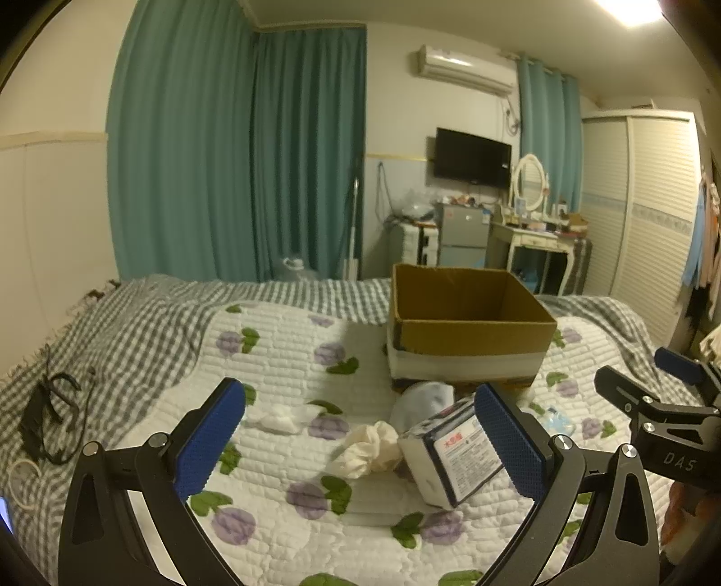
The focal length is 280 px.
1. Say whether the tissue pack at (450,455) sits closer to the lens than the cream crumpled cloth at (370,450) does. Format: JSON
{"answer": true}
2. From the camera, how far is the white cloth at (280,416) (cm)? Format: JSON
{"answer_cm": 28.5}
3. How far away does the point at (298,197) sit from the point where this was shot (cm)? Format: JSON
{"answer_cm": 203.7}
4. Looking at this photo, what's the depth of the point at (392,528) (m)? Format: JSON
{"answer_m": 0.197}
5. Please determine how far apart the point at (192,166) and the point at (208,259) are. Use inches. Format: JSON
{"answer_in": 20.4}
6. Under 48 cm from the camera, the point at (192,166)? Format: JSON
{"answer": false}
